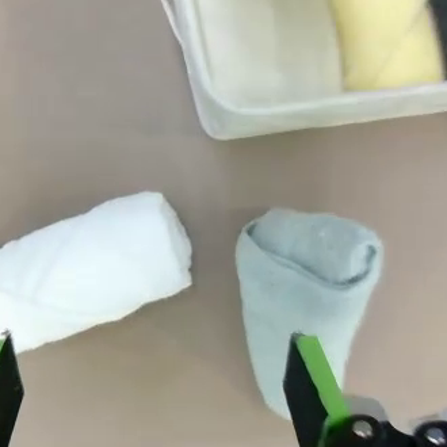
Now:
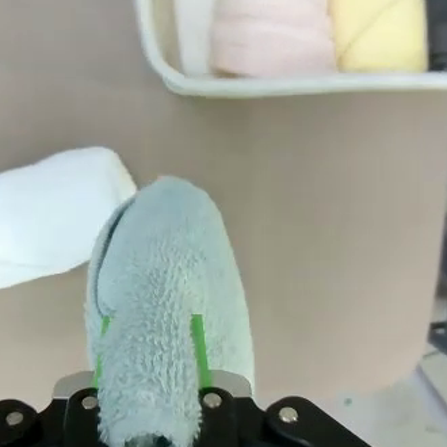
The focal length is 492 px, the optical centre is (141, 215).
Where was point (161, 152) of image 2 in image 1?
[206, 197]
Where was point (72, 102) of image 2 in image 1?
[116, 155]
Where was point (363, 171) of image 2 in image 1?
[397, 197]
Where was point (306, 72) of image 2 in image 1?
[339, 101]
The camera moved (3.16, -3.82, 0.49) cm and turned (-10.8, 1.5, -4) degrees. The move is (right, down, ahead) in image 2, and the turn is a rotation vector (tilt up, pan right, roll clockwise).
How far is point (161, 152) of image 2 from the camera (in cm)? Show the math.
In image 1: (206, 197)
Lens distortion: small
With the camera's turn undone = (206, 197) rotated by (10.8, -1.5, 4) degrees = (199, 107)
Disparity in y = 107 - 152 = -45 px
Pixels from centre = 107 - 215 = -108 px
Depth = (focal length * move down - pixels from centre * move ahead) / disparity = (492 * (-3.82) - (-108) * 0.49) / (-45) = (-1879.44 - (-52.92)) / (-45) = -1826.52 / (-45) = 40.6 cm
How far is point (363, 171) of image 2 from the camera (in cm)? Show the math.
In image 1: (397, 197)
Lens distortion: too large to triangulate
Estimated depth ~ 39.5 cm
